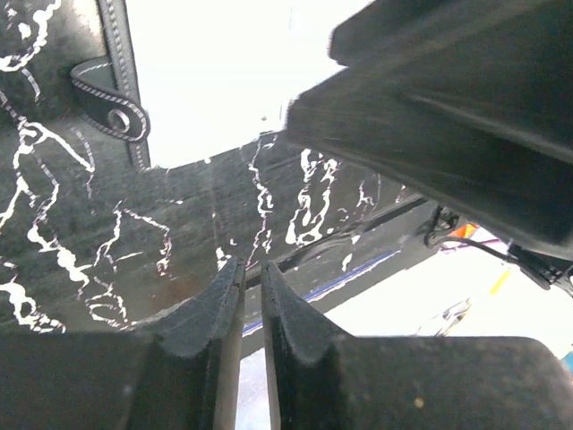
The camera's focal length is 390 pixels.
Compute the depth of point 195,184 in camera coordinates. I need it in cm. 23.5 cm
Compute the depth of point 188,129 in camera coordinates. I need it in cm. 19.8 cm
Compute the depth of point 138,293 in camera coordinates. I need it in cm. 26.7 cm
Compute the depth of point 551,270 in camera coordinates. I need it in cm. 43.3 cm
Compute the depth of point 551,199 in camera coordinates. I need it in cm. 10.0 cm
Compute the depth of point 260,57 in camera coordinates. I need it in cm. 19.5 cm
